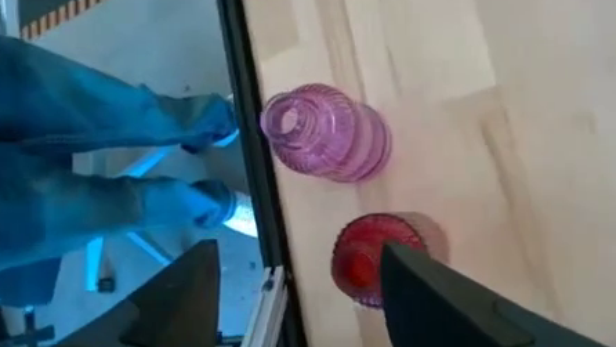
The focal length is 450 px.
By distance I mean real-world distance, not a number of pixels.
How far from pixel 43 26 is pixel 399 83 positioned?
6.660ft

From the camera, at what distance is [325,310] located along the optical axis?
38.5 centimetres

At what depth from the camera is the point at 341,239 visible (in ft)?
0.890

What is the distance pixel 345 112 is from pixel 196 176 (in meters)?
1.193

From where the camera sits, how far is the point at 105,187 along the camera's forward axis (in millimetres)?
928

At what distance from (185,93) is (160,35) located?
0.828 ft

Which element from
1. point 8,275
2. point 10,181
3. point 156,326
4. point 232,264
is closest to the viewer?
point 156,326

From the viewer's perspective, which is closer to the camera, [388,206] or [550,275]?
[550,275]

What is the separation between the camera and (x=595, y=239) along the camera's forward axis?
1.014 ft

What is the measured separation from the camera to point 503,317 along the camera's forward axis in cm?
7.0

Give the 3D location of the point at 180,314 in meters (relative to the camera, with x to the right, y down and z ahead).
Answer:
(-0.020, 0.022, 0.068)

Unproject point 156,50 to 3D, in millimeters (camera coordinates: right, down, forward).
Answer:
(-544, -441, 1569)

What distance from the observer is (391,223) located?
270 millimetres

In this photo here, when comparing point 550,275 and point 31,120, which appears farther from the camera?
point 31,120

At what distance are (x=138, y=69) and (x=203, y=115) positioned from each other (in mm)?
592

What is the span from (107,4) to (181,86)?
541 millimetres

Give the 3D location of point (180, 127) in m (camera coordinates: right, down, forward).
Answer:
(-0.322, -0.114, 1.100)

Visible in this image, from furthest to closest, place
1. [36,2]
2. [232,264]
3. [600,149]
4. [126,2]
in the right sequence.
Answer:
[36,2]
[126,2]
[232,264]
[600,149]

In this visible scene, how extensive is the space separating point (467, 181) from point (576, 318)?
113 millimetres

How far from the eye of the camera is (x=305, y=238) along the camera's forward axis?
398 millimetres

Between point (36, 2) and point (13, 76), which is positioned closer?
point (13, 76)

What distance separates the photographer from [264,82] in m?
0.424

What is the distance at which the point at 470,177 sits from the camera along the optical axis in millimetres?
343
